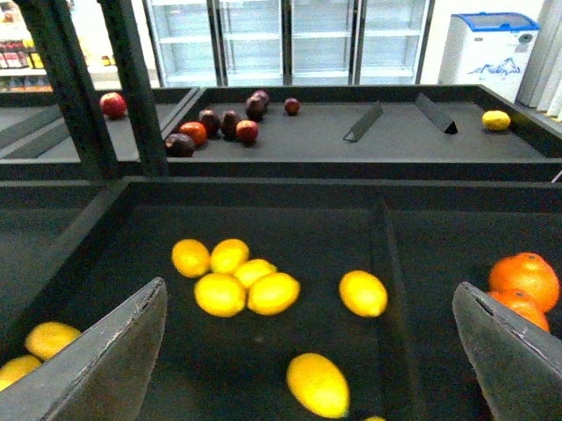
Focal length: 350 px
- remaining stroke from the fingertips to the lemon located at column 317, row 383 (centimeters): 18.5
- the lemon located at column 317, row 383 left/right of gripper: right
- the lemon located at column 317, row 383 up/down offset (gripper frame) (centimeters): 31.6 down
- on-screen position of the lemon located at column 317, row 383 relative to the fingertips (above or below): below
